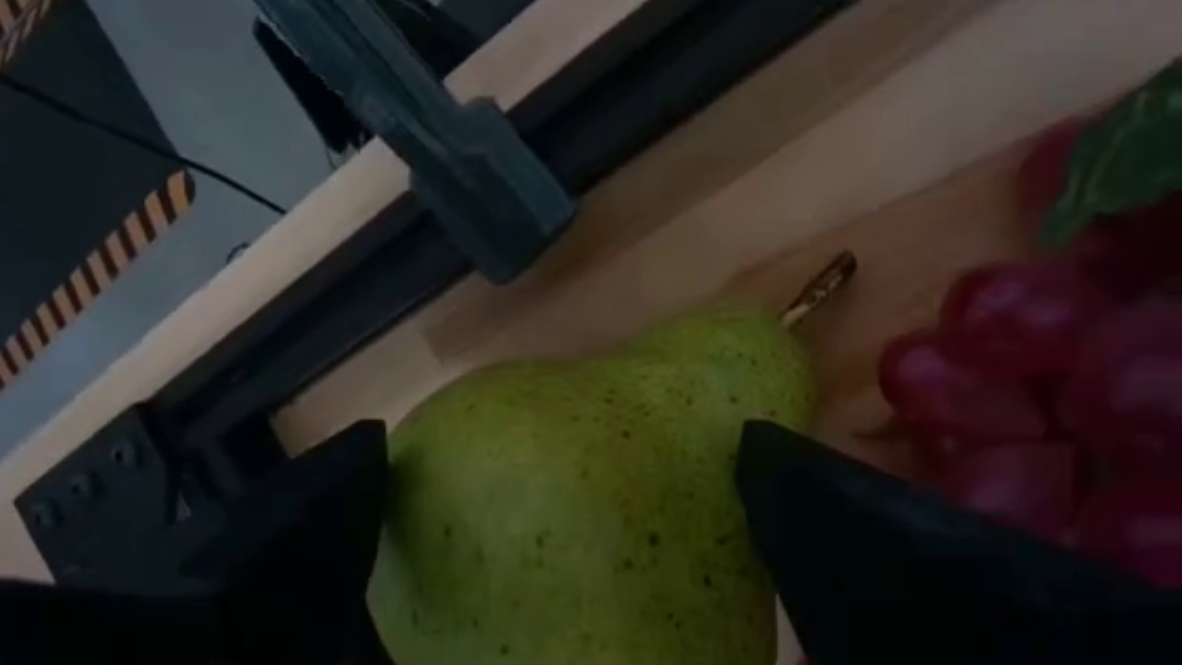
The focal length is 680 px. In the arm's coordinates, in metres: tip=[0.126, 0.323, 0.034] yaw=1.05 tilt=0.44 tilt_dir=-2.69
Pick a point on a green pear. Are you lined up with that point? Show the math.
Green pear: at (579, 506)
Going straight down, the gripper lands at: (578, 458)
Error right in the image ≈ 0.005 m
Error up in the image ≈ -0.001 m
Image right, in the arm's axes = (cos(yaw), sin(yaw)) = (cos(1.05), sin(1.05)) = (0.498, 0.867)
Image up, in the arm's axes = (-sin(yaw), cos(yaw)) = (-0.867, 0.498)
Move = error right × image right + error up × image up = 0.005 × (0.498, 0.867) + (-0.001) × (-0.867, 0.498) = (0.003, 0.004) m
Target = tip + move = (0.126, 0.323) + (0.003, 0.004) = (0.129, 0.327) m
Distance to move = √(0.003² + 0.004²) = 0.005 m
Lined up (within 0.02 m)? 0.005 < 0.02, so yes
